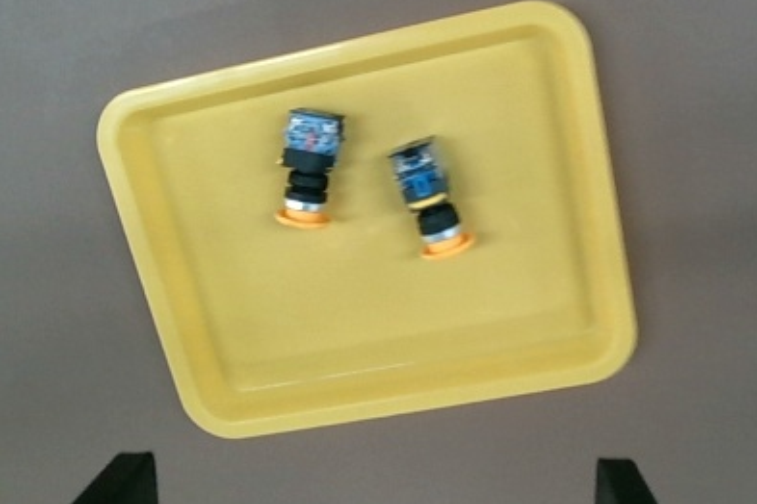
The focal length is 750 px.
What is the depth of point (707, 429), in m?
0.555
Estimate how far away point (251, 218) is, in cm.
54.1
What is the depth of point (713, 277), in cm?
52.5
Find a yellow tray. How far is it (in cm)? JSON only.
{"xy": [289, 327], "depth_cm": 56.1}
